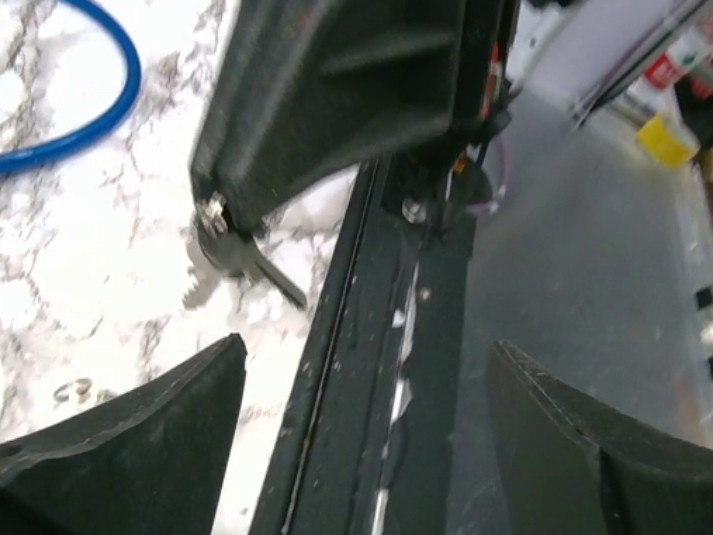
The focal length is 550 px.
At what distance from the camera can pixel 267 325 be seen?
0.45 m

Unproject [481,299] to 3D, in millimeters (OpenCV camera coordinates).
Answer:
(132, 33, 571)

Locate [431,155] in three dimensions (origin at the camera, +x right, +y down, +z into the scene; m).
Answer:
(0.082, -0.122, 0.604)

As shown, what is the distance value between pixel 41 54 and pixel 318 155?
1.527 ft

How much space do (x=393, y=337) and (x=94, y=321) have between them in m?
0.24

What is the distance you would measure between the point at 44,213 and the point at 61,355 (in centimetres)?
11.2

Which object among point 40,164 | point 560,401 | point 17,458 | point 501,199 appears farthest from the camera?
point 501,199

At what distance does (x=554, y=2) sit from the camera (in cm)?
25.7

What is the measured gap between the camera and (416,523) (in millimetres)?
420

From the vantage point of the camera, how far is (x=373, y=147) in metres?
0.14

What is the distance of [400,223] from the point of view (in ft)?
1.88

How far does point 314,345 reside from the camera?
1.514ft

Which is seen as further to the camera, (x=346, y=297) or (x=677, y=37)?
(x=677, y=37)

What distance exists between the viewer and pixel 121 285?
0.41 meters

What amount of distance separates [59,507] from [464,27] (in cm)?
14.0

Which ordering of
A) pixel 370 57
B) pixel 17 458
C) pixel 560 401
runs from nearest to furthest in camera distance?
pixel 17 458, pixel 560 401, pixel 370 57

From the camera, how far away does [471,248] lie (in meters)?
0.60

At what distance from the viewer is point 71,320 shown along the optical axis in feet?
1.27

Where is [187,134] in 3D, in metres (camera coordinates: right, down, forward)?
(-0.152, -0.120, 0.509)

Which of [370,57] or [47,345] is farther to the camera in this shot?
[47,345]

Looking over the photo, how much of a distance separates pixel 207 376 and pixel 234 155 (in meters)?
0.05

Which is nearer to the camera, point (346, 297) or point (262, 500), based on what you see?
point (262, 500)

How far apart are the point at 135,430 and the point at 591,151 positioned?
2.837 feet
